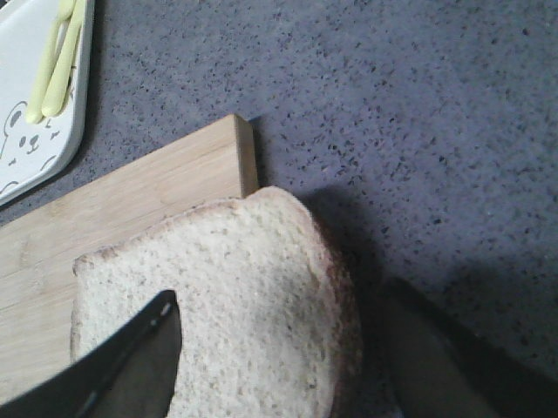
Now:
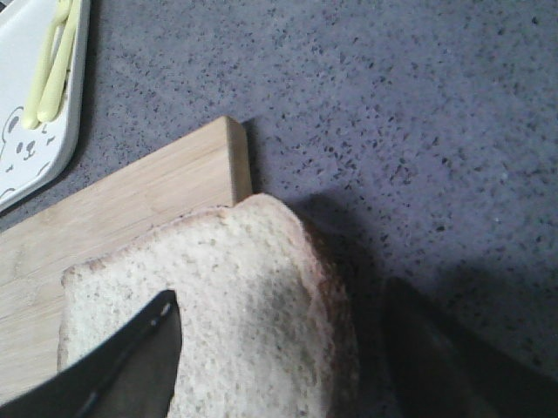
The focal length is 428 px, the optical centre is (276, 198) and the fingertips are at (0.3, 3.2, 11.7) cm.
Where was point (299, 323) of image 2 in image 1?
[308, 305]
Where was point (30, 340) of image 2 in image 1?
[39, 327]
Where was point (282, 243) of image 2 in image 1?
[292, 232]
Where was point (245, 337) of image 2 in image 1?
[257, 318]
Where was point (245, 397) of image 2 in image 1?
[257, 373]
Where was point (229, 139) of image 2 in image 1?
[238, 136]
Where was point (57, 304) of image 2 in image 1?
[67, 292]
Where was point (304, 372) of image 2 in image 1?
[313, 348]
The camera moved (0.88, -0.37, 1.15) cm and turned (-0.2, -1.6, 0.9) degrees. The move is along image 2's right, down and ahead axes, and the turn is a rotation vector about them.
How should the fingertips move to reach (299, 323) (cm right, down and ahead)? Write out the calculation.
In image 1: (308, 305)
Lens distortion: small
Corrected for the turn = (308, 305) rotated by (0.2, 1.6, -0.9) degrees = (322, 303)
Disparity in x = 322 - 299 = 23 px
Pixels from centre = 322 - 276 = 46 px
Depth = (focal length × move right - pixels from centre × move ahead) / disparity = (428 × 0.88 - 46 × 1.15) / 23 = (376.64 - 52.9) / 23 = 323.74 / 23 = 14.1 cm
Right of the camera = (x - centre x) × depth / focal length = (299 - 276) × 14.1 / 428 = 0.8 cm
Down from the camera = (y - centre y) × depth / focal length = (323 - 198) × 14.1 / 428 = 4.1 cm
From the fingertips = (right, down, depth) - fingertips = (0.8, 4.1, 14.1) - (0.3, 3.2, 11.7) = (0.5, 0.9, 2.4) cm
Between the fingers? no
